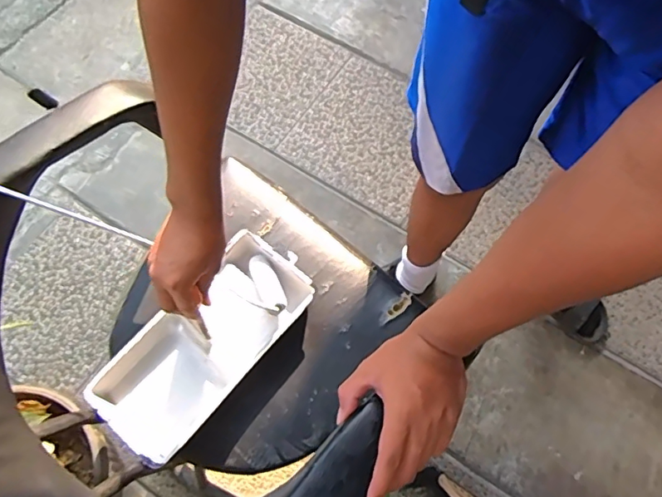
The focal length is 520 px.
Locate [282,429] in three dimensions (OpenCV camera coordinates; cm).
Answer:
(-6.9, 26.0, 74.9)

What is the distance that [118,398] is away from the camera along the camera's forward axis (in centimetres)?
75.2

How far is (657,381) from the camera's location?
1209 millimetres

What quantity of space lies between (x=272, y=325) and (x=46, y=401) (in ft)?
1.630

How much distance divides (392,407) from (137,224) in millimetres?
1026

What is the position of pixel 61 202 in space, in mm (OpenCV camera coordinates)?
(-709, -121, 1368)

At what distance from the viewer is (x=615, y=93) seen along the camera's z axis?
61.4 cm

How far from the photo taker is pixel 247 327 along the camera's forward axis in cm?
76.0

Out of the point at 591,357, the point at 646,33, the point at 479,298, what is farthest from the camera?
the point at 591,357

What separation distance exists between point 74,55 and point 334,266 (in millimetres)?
1407

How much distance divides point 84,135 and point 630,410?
48.60 inches

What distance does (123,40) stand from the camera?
175.7 cm

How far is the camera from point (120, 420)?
2.363 feet

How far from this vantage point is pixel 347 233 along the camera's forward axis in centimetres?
130.9

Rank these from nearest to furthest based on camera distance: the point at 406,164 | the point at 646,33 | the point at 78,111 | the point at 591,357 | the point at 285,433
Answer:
the point at 646,33, the point at 78,111, the point at 285,433, the point at 591,357, the point at 406,164

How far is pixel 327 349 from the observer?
787 mm

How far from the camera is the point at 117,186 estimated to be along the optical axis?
1.371 metres

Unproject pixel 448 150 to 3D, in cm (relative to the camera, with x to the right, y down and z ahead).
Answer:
(15.4, -12.8, 68.0)

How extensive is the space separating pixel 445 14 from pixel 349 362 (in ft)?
1.591

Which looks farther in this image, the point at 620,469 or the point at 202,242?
the point at 620,469

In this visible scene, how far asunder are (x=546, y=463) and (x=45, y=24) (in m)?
2.016

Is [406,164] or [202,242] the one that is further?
[406,164]

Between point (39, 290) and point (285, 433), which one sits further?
point (39, 290)
